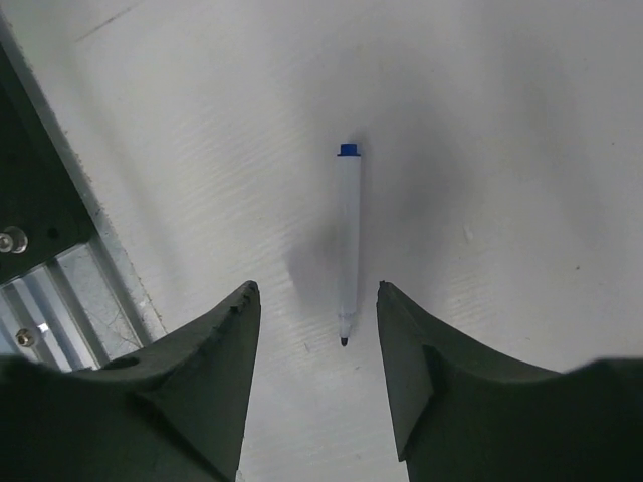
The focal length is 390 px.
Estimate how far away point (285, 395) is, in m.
0.19
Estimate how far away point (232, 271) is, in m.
0.18
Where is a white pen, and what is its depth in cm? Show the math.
Position in the image: (349, 158)
Edge pixels: (348, 144), (348, 338)
Span in pixels = 338 - 144 = 194 px
True span ~ 8.5 cm
Depth = focal length * true span / span in pixels = 390 * 8.5 / 194 = 17.1 cm
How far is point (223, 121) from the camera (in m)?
0.17
